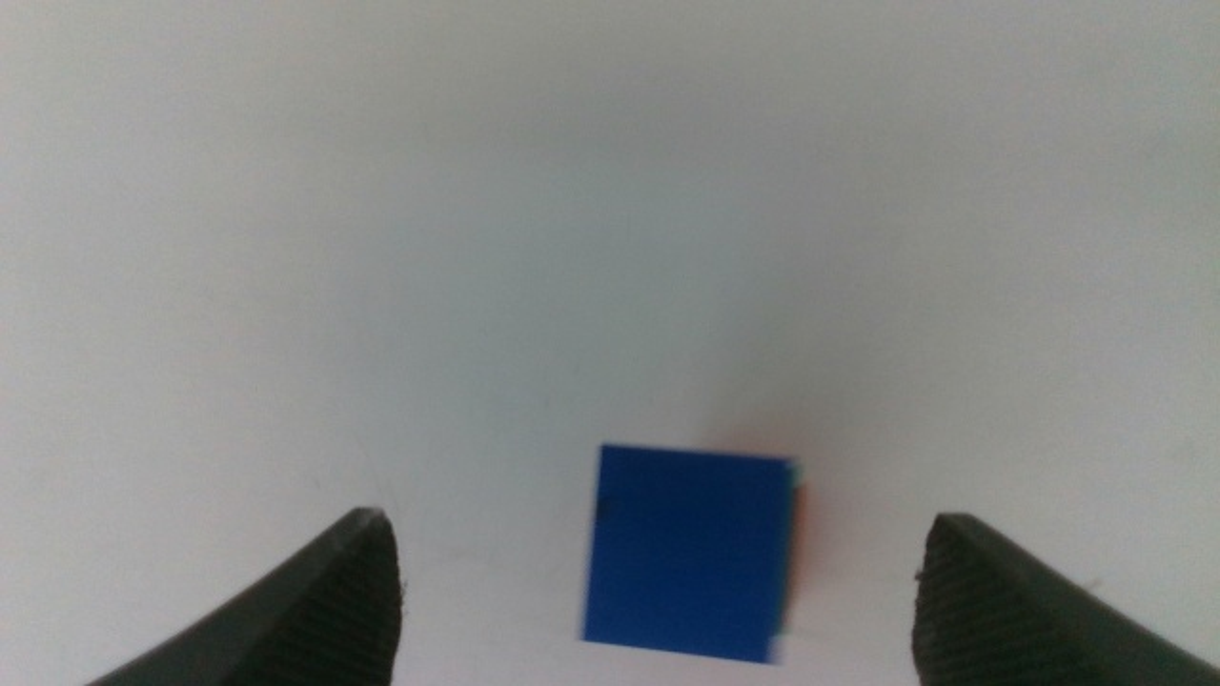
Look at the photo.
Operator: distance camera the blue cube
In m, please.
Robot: 0.216m, roughly.
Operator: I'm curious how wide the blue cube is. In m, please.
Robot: 0.048m
